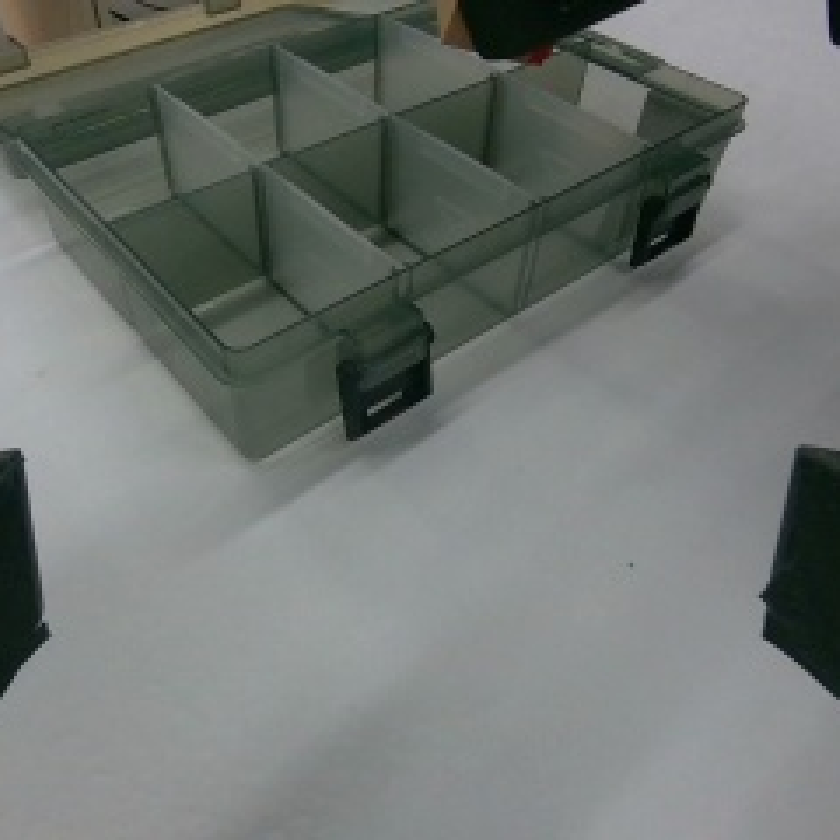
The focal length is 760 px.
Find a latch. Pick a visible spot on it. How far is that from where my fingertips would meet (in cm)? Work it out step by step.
Where the fingertips would meet: at (411, 464), depth ≈ 11.2 cm
Latch: at (386, 383), depth ≈ 19.0 cm
Forward = object depth - fingertip depth = 19.0 - 11.2 = 7.8 cm
Right of the fingertips ≈ 0.1 cm
Down from the fingertips ≈ -1.6 cm
Distance = √(forward² + right² + down²) = √(7.8² + 0.1² + (-1.6)²) = 8.0 cm
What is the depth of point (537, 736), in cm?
15.1
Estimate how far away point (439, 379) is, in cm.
21.8
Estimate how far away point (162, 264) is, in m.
0.216
